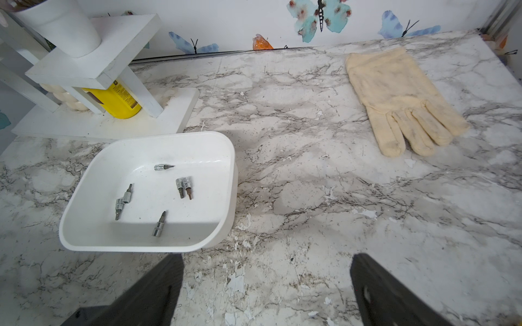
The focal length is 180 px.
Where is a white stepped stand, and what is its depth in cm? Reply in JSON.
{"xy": [93, 70], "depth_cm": 23.9}
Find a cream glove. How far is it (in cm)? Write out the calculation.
Location: (408, 109)
Edges: (352, 53), (434, 148)
Apparent span = sqrt((434 - 352)^2 + (148 - 53)^2) = 125 px
Physical span ≈ 24.2 cm
Distance = focal length * physical span / apparent span = 180 * 24.2 / 125 = 34.8 cm
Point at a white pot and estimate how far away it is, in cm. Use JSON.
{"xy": [57, 18], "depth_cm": 22.2}
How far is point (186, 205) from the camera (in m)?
0.30
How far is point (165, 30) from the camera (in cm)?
50.2
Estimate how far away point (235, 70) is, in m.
0.46
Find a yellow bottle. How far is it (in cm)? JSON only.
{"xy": [115, 99], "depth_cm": 35.6}
